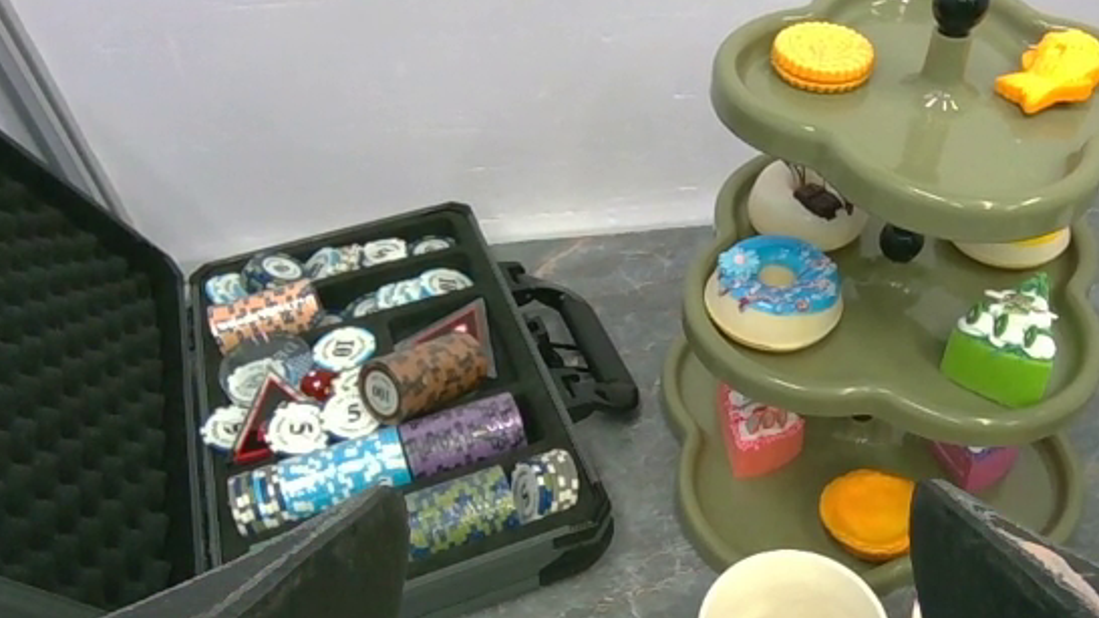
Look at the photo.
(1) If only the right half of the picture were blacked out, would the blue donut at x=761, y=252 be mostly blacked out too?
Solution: yes
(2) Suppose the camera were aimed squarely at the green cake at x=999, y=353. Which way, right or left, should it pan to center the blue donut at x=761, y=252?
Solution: left
